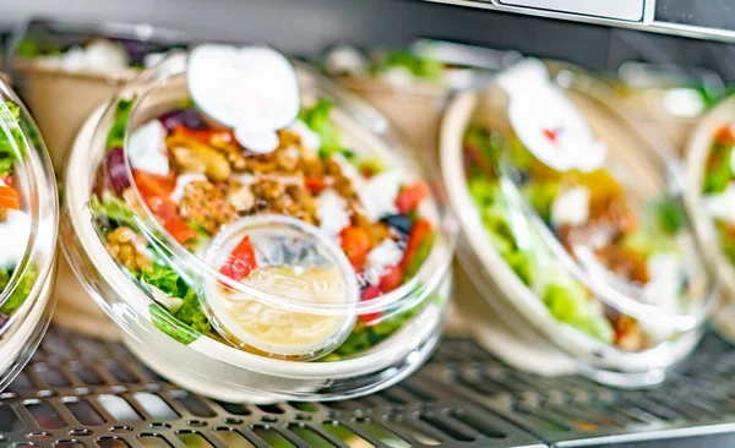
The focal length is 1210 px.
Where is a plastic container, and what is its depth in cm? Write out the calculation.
Position in the image: (261, 274)
Edges: (66, 182), (441, 315)
Apparent size = √((441 - 66)² + (315 - 182)²) = 398 px
Physical size ≈ 15.4 cm
Distance from the camera = focal length · physical size / apparent size = 1210 · 15.4 / 398 = 46.8 cm
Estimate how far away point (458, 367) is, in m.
0.547
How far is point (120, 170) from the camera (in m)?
0.468
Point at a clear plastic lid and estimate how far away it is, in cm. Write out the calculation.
Position in the image: (265, 207)
Edges: (108, 112), (422, 302)
Apparent size = √((422 - 108)² + (302 - 112)²) = 367 px
Physical size ≈ 15.0 cm
Distance from the camera = focal length · physical size / apparent size = 1210 · 15.0 / 367 = 49.5 cm
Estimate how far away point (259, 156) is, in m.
0.511
